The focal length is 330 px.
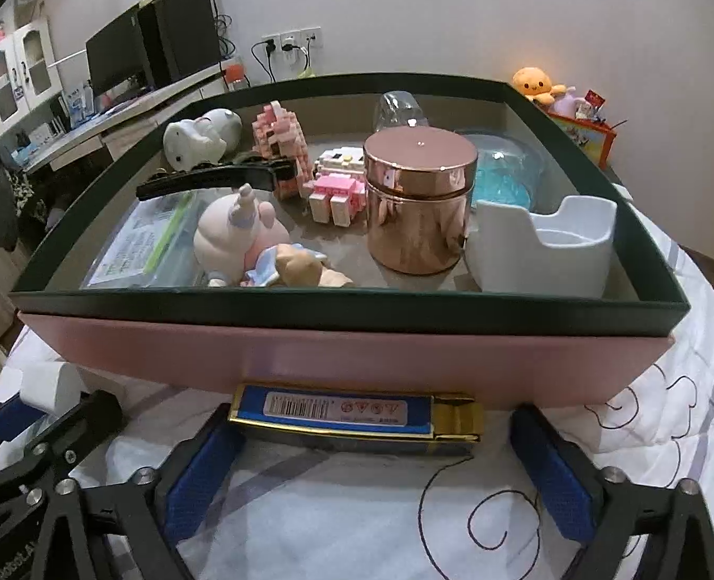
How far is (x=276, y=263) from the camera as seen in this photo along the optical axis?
0.091 meters

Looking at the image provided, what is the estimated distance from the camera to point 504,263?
0.285ft

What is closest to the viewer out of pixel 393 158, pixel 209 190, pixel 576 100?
pixel 393 158

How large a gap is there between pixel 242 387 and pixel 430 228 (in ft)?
0.290

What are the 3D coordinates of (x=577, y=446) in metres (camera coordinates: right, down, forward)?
(0.063, 0.043, 0.069)

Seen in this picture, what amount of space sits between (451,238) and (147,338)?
117 mm

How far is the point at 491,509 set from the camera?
0.258ft

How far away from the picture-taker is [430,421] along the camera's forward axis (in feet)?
0.283

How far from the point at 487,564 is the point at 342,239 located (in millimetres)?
151

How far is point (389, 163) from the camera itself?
0.110 m

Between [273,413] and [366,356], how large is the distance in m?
0.039

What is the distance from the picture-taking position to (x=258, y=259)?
0.121 metres

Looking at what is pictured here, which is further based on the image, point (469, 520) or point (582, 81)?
point (582, 81)

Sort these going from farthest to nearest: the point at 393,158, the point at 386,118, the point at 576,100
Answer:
the point at 576,100 → the point at 386,118 → the point at 393,158

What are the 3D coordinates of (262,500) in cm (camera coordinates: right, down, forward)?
(-3.2, 6.8, 8.7)

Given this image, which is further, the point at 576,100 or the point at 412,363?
the point at 576,100

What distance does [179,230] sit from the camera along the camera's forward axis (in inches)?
5.19

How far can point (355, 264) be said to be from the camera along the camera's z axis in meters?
0.148

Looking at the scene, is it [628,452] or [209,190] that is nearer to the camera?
[628,452]

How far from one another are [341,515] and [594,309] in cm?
9.2

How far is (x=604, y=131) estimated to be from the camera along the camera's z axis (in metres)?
0.731

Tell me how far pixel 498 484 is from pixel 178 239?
158 millimetres

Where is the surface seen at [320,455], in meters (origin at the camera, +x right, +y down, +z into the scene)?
(-0.013, 0.055, 0.097)
